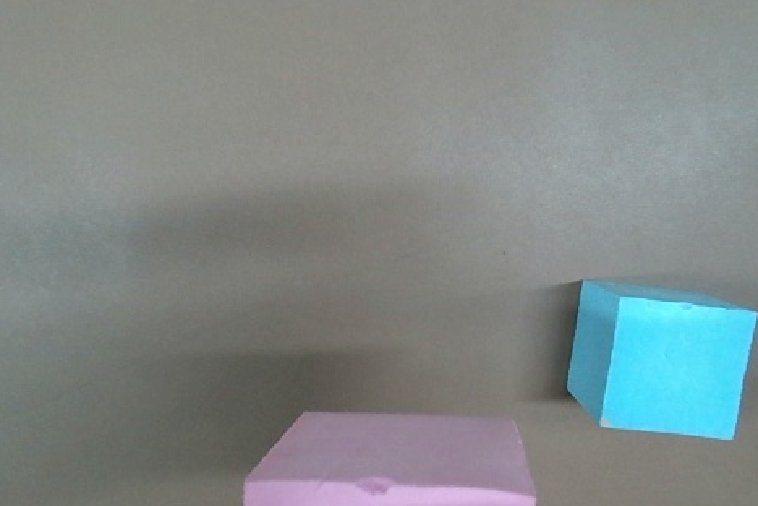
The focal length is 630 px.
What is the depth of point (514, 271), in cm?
32.2
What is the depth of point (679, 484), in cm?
34.1
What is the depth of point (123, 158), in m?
0.311
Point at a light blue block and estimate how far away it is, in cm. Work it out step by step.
Location: (661, 357)
Edges: (574, 348), (744, 373)
Size in the image = √((744 − 574)² + (373 − 348)²) = 172 px
True size ≈ 7.8 cm
Distance = focal length × true size ÷ size in the image = 630 × 7.8 ÷ 172 = 28.6 cm
